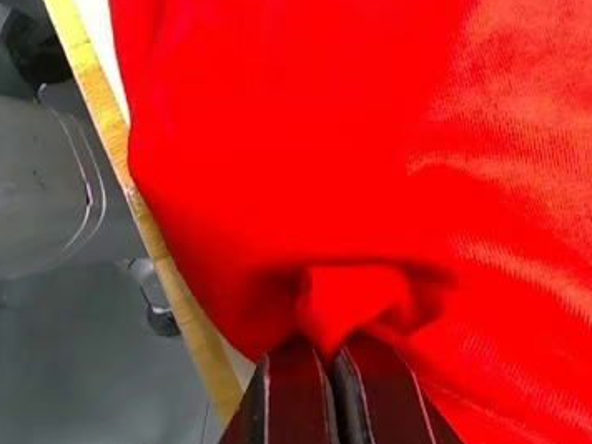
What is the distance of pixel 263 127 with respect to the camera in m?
0.102

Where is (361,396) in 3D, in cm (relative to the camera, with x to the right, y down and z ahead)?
(0.7, 2.0, 7.3)

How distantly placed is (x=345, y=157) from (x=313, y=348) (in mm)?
31

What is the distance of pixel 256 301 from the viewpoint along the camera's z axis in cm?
9.6

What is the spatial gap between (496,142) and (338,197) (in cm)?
2.6

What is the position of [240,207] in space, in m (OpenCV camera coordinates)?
(-0.008, -0.002, 0.096)

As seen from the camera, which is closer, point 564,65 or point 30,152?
point 564,65

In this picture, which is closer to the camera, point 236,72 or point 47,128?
point 236,72

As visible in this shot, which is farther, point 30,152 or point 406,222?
point 30,152

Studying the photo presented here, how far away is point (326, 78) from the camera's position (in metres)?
0.103

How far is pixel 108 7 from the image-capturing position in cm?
11.5

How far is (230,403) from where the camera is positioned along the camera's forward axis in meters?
0.097

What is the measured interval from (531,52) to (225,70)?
48mm

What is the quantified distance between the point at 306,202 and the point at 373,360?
0.028m

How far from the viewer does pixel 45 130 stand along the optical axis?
0.360m

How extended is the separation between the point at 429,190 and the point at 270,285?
2.8cm

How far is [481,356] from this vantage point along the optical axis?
95 mm

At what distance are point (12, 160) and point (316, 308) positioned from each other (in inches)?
11.36

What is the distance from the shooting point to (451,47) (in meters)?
0.103

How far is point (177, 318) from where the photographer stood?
0.099 metres

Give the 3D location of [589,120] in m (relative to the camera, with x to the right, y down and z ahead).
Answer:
(0.044, -0.015, 0.100)
